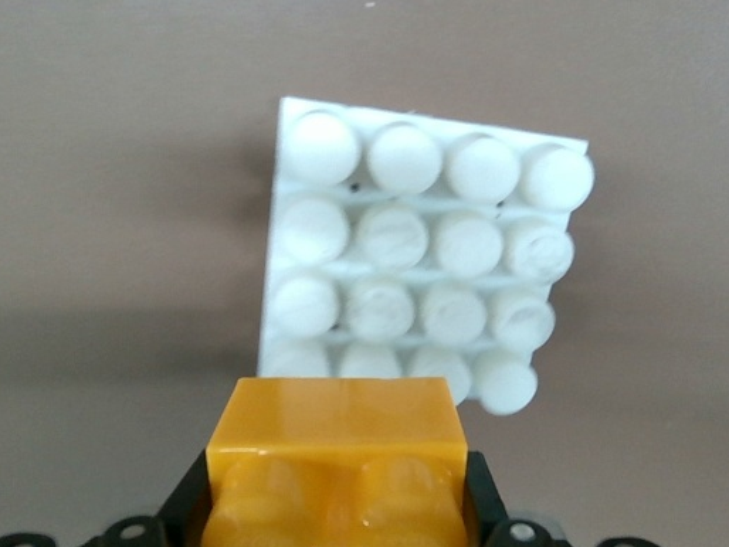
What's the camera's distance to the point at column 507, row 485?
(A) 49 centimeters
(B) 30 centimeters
B
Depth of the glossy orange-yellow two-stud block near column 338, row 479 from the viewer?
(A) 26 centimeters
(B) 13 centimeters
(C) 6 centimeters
B
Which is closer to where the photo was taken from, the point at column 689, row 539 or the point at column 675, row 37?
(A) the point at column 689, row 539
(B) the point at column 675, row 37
B
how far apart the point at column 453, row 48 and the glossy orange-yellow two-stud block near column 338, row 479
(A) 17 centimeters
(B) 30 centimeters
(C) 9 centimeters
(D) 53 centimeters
A
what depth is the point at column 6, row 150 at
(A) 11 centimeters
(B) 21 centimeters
B
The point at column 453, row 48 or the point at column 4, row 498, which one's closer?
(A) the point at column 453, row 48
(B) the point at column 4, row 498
A
